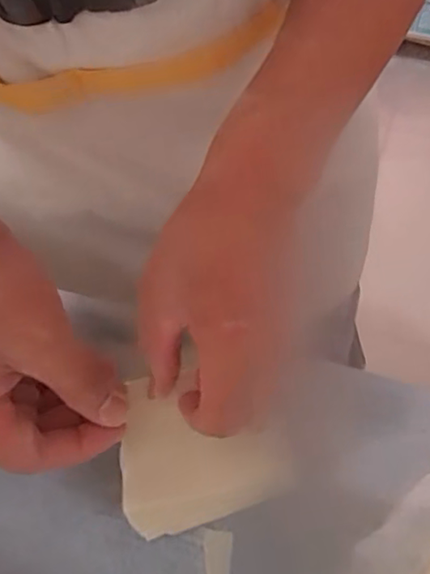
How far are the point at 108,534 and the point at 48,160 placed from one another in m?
0.249

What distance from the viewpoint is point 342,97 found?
292mm

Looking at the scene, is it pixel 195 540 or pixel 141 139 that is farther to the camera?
pixel 141 139

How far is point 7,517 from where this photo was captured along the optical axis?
38.0 cm

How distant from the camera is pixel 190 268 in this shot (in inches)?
11.79

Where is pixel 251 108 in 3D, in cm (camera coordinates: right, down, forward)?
(1.9, -9.3, 29.0)

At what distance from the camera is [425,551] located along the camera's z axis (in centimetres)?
32.0

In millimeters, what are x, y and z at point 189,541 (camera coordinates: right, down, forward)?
(-12, 146, 356)

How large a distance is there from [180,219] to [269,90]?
0.082m

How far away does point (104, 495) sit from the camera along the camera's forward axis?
37.9 cm

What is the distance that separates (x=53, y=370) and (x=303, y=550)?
171 millimetres

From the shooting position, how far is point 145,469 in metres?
0.350

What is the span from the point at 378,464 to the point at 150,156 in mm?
263

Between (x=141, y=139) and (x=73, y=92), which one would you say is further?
(x=141, y=139)

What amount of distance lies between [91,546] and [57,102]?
0.869ft

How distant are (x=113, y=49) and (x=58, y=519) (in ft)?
0.915

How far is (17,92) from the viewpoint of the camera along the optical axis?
350 mm

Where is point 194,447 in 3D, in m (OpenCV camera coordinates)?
(-0.010, 0.094, 0.357)

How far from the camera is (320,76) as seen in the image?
11.14 inches

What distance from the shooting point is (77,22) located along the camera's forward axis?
315mm
